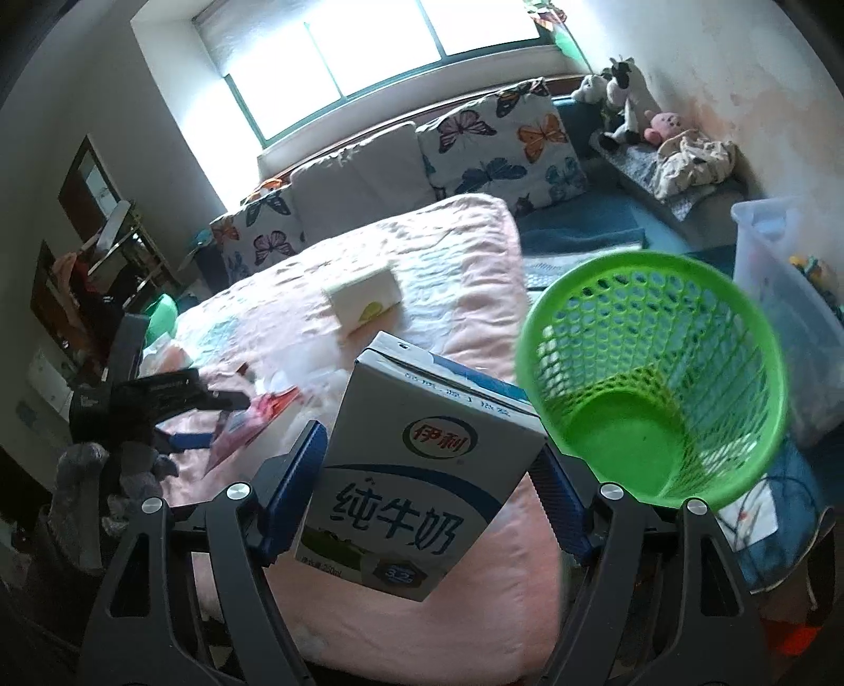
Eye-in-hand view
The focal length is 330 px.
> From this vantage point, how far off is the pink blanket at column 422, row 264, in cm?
Approx. 45.6 cm
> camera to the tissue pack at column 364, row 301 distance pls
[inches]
Approx. 14.5 in
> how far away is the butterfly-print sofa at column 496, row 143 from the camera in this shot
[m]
Approx. 0.989 m
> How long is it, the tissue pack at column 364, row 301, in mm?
Approx. 83 mm
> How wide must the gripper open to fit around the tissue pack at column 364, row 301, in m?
Approx. 0.055 m
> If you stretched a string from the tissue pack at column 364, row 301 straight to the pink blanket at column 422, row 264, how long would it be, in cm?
Approx. 12.7 cm
